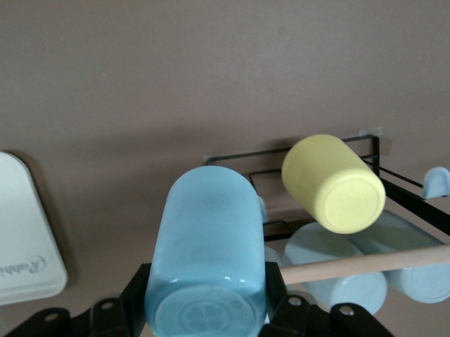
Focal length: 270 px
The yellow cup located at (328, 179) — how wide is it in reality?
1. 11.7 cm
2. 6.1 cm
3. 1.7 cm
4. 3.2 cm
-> 2.
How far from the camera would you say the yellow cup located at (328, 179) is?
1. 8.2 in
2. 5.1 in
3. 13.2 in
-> 1.
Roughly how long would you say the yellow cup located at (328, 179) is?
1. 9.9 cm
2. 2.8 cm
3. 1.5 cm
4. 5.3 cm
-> 1.
